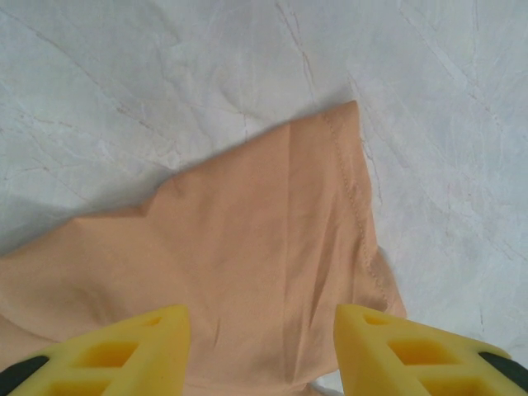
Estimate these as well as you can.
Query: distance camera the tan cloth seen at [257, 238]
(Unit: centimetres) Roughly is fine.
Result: ~17 centimeters
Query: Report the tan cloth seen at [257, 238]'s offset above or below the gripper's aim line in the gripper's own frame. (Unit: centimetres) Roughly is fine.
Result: 2 centimeters down
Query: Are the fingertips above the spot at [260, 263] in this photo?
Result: no
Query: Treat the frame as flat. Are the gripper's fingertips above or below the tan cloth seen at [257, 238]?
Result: below
